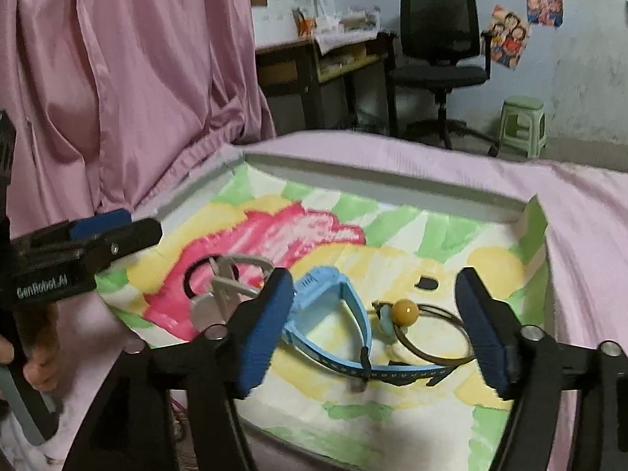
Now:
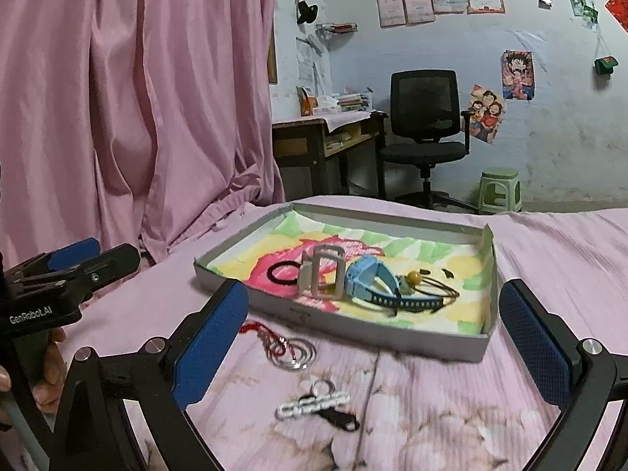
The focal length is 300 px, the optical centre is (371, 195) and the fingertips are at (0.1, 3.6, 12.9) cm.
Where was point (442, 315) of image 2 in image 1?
[448, 389]
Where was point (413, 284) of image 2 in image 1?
[401, 326]
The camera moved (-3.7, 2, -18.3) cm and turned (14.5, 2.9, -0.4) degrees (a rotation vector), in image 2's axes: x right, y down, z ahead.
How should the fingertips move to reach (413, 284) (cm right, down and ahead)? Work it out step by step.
Same point in image 1: (401, 326)
Lens distortion: small
Without the rotation = (401, 326) rotated by (-14.5, -2.9, 0.4) degrees = (388, 430)
Disparity in y = 430 - 284 = 146 px
Pixels from centre = 430 - 195 = 235 px
Depth = (focal length · move down - pixels from centre · move ahead) / disparity = (300 · 2 - 235 · (-18.3)) / 146 = (600 - (-4300.5)) / 146 = 4900.5 / 146 = 33.6 cm
Right of the camera ≈ 4.9 cm
Down from the camera ≈ 10.4 cm
From the fingertips = (right, down, depth) - fingertips = (4.9, 10.4, 33.6) - (0.1, 3.6, 12.9) = (4.8, 6.8, 20.7) cm
Between the fingers? no
